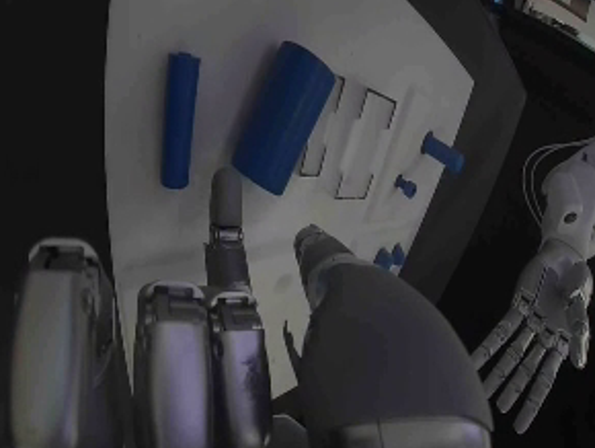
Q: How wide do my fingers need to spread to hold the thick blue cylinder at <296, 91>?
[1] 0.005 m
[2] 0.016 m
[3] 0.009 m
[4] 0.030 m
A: [4] 0.030 m
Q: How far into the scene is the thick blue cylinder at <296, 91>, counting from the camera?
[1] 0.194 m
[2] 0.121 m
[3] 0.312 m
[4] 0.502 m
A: [2] 0.121 m
